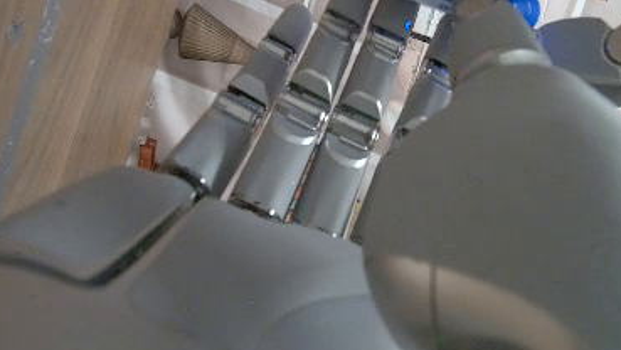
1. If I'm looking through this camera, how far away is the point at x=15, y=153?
32.0 centimetres.
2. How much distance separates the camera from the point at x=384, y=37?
12.3 centimetres.
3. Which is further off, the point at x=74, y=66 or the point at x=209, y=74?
The point at x=209, y=74.
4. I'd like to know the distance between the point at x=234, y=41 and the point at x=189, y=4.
8.1 centimetres.
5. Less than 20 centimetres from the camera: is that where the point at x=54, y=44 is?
No.
